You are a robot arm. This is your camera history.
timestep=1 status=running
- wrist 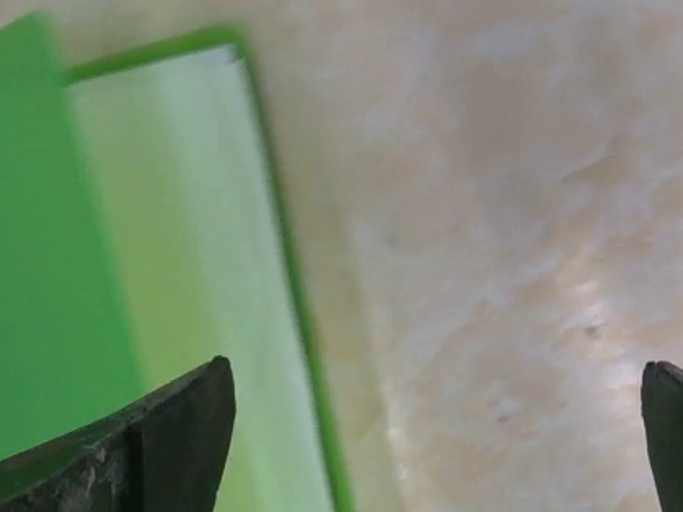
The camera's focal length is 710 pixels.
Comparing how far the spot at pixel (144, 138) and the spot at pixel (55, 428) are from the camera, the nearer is the spot at pixel (144, 138).
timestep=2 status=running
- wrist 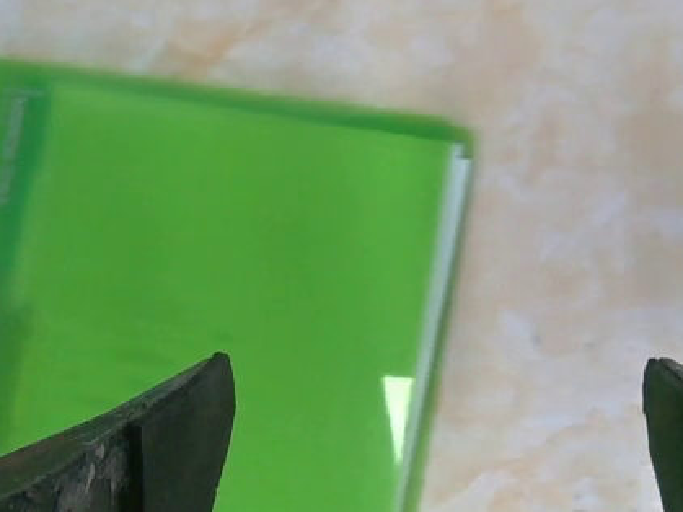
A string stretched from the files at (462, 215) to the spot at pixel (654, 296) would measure 9.8cm.
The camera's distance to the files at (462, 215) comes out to 33.3cm.
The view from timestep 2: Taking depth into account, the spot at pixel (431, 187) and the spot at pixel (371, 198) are 3.0cm apart.
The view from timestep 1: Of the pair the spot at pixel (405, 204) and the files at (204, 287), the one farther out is the files at (204, 287).
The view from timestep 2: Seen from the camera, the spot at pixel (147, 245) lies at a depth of 36.8cm.
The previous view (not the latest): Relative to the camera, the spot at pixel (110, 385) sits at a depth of 36.5cm.
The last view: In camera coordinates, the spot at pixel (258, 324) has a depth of 35.1cm.
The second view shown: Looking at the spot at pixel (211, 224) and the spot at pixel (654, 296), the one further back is the spot at pixel (211, 224).
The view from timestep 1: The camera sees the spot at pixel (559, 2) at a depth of 23.1cm.
